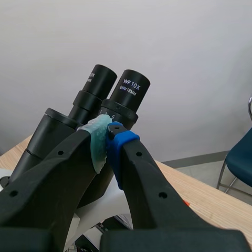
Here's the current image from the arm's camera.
- Compute the depth of the point at column 4, row 126 in camera coordinates. Measure in cm. Leave out the unit.
= 125.5
- How far is the point at column 117, row 24 from the point at column 226, row 128 in cm? Leave out the unit.
= 85.5
- Give the depth of the point at column 111, row 191 relative to the camera. Measure in cm. Leave out the unit.
= 21.3
- Kindly provide the distance between the point at column 193, row 105 and the point at column 4, row 126. Measure in cm. Leave out the unit.
= 114.0
- Which lies at the greater depth: the point at column 226, row 128 or the point at column 1, row 81?
= point at column 226, row 128
- Is the point at column 117, row 24 nearer to the point the photo was taken from than the point at column 163, row 157?
= yes
